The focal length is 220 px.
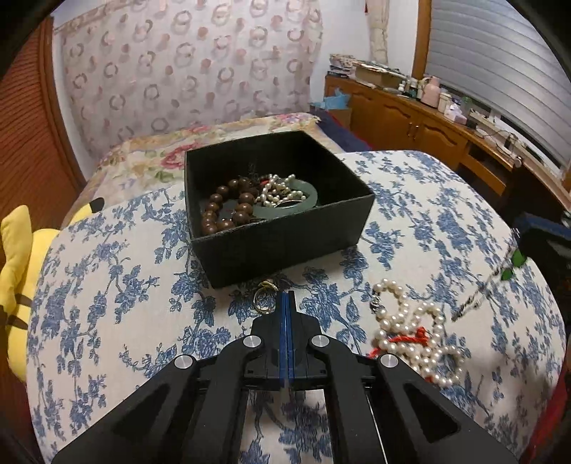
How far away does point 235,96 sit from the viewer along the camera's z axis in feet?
5.215

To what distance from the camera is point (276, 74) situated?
153.9cm

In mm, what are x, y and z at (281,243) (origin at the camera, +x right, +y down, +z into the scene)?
(-3, 1, 143)

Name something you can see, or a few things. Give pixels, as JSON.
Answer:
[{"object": "gold ring", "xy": [264, 302]}]

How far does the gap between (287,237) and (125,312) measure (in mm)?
144

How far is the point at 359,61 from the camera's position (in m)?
1.272

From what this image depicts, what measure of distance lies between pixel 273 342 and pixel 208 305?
0.270ft

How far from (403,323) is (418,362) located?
0.107 feet

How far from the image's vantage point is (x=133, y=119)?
1314 millimetres

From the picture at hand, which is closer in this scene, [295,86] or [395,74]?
[395,74]

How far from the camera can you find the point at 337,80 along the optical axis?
158.1cm

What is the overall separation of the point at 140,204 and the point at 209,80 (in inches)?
71.53

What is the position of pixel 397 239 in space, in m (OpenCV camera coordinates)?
(0.110, -0.004, 0.195)

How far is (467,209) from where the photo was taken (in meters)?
0.238

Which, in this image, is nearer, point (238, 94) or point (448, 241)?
point (448, 241)

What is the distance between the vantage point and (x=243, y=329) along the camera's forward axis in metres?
0.138

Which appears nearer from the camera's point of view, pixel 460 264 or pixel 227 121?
pixel 460 264

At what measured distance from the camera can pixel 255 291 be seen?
0.158 metres
